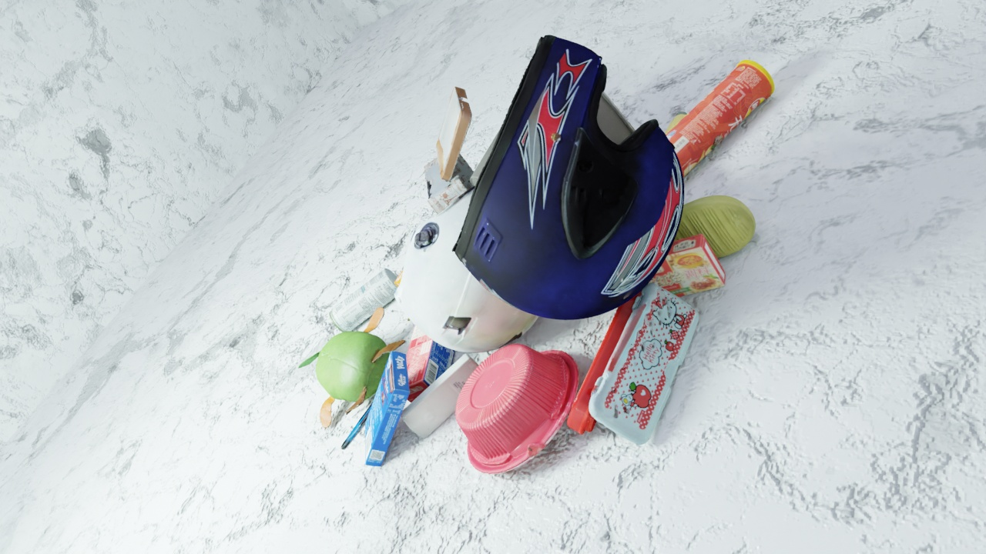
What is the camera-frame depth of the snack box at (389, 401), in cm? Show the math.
Edges: (405, 354), (365, 463)
Real size across the view: about 17.3 cm
Size in pixels = sqrt((405 - 365)^2 + (463 - 354)^2) = 116 px
Focal length: about 710 px
Distance from the camera = focal length * real size / size in pixels = 710 * 17.3 / 116 = 105.9 cm
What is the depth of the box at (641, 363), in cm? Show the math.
Edges: (653, 282), (586, 432)
Real size across the view: about 19.9 cm
Size in pixels = sqrt((653 - 586)^2 + (432 - 282)^2) = 164 px
Distance from the camera = focal length * real size / size in pixels = 710 * 19.9 / 164 = 86.2 cm
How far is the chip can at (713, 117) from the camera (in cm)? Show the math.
Edges: (675, 152), (765, 68)
Real size across the view: about 19.0 cm
Size in pixels = sqrt((765 - 675)^2 + (152 - 68)^2) = 123 px
Distance from the camera = focal length * real size / size in pixels = 710 * 19.0 / 123 = 109.7 cm
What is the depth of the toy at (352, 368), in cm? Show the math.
Edges: (300, 367), (383, 308)
Real size across the view: about 17.6 cm
Size in pixels = sqrt((383 - 300)^2 + (367 - 308)^2) = 102 px
Distance from the camera = focal length * real size / size in pixels = 710 * 17.6 / 102 = 122.5 cm
